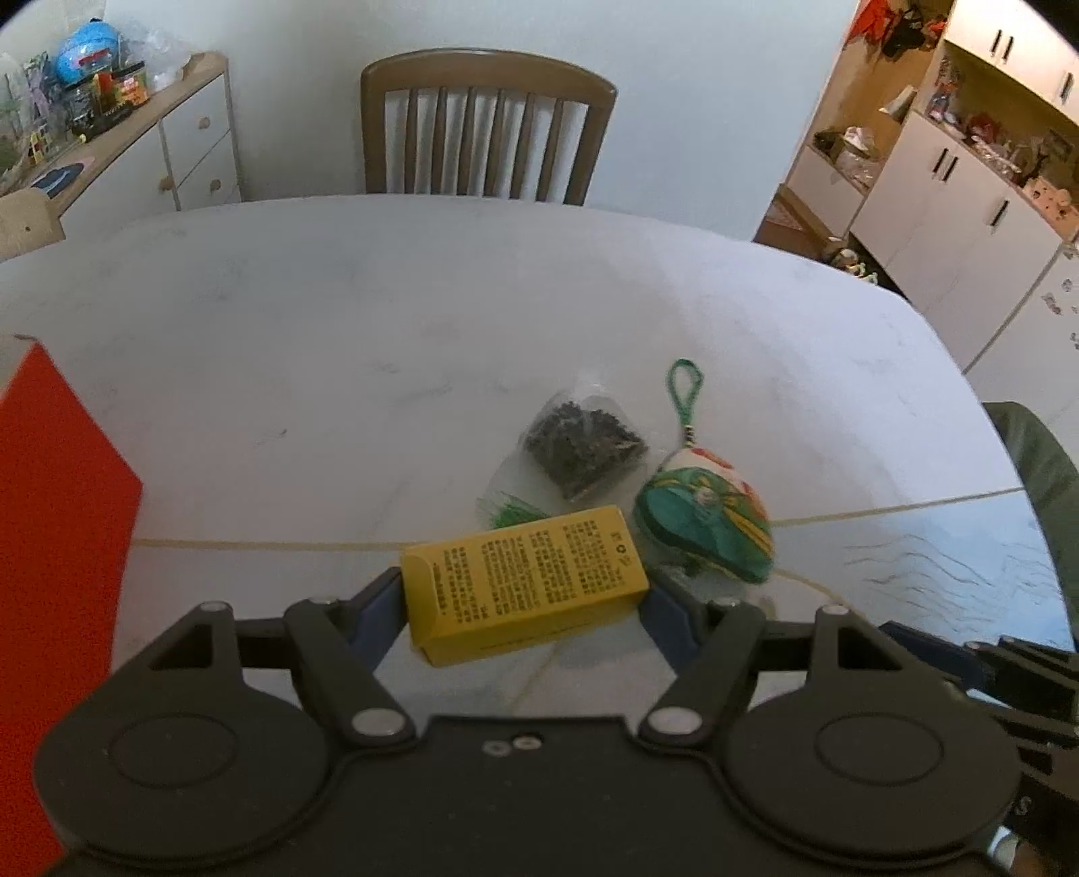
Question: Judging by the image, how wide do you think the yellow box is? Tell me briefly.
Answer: Looks like 0.032 metres.

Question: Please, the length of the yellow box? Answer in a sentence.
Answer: I'd guess 0.061 metres.

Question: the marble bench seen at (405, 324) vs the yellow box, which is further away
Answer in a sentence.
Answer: The farther one is the marble bench.

